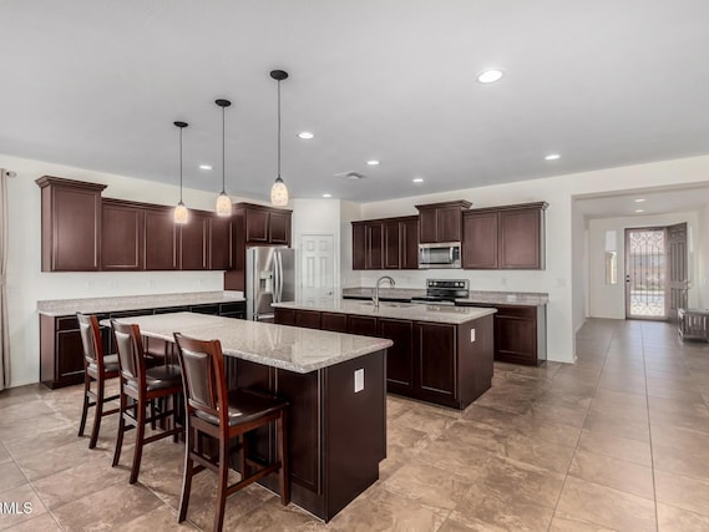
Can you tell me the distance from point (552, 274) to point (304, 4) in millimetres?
5240

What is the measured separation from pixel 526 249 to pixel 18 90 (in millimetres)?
5868

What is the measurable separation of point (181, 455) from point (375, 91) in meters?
3.10

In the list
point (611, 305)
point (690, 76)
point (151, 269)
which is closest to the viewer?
point (690, 76)

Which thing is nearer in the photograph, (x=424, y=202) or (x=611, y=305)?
(x=424, y=202)

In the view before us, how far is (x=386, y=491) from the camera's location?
2409 millimetres

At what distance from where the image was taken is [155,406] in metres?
3.27

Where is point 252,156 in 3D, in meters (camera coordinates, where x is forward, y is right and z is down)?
(4.39, -1.19, -1.28)

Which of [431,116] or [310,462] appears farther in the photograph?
[431,116]

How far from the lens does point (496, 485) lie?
97.7 inches

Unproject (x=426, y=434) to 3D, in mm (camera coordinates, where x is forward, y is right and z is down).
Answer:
(3229, 603, 1417)

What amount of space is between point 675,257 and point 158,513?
37.2 ft

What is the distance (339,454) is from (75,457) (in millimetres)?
2078

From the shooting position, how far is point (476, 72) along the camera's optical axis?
2.57 meters

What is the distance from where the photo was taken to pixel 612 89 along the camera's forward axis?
2.83 metres

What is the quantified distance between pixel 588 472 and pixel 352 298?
16.5 ft

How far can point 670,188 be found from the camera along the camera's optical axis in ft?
16.2

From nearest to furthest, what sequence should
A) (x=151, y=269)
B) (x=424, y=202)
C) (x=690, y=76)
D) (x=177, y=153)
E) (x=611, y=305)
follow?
(x=690, y=76), (x=177, y=153), (x=151, y=269), (x=424, y=202), (x=611, y=305)

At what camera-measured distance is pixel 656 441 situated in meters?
3.10

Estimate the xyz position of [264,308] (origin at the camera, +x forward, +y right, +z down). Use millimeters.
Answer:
(6313, -1509, 706)

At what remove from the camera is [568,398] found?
4.08 metres

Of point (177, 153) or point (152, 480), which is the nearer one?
point (152, 480)

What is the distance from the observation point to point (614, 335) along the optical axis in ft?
25.1
